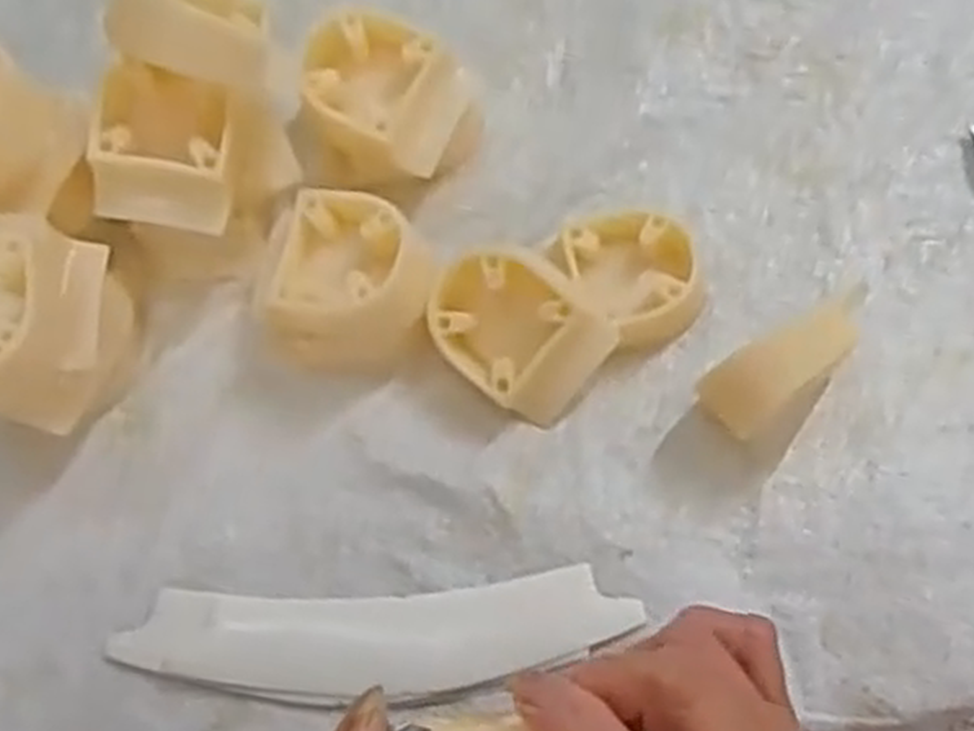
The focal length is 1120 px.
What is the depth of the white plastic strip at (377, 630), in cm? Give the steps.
Opposite edges: (107, 657), (648, 623)
Actual size: about 18.5 cm
Size in pixels = sqrt((648 - 107)^2 + (657 - 623)^2) = 542 px
Distance = focal length * actual size / size in pixels = 1120 * 18.5 / 542 = 38.2 cm
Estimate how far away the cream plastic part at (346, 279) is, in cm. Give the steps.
Opposite edges: (347, 191), (347, 370)
Actual size: about 6.3 cm
Size in pixels = 370 - 191 = 179 px
Distance = focal length * actual size / size in pixels = 1120 * 6.3 / 179 = 39.4 cm
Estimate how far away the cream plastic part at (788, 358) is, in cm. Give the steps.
Opposite edges: (717, 423), (859, 291)
Actual size: about 6.5 cm
Size in pixels = sqrt((859 - 717)^2 + (423 - 291)^2) = 194 px
Distance = focal length * actual size / size in pixels = 1120 * 6.5 / 194 = 37.5 cm
